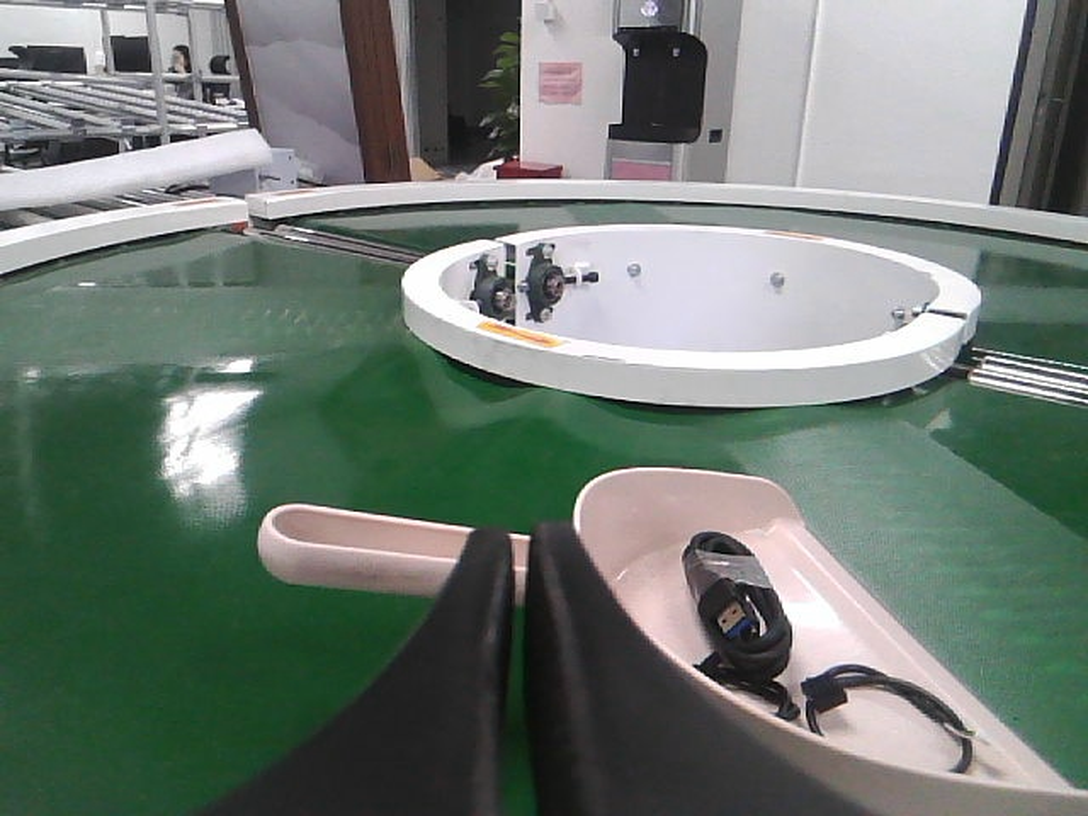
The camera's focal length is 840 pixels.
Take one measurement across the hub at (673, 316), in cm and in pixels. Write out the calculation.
Real size: about 52.5 cm
Edges: (403, 316), (978, 316)
Apparent size = 978 - 403 = 575 px
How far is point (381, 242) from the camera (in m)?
1.232
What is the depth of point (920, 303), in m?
0.887
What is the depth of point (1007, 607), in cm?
40.9
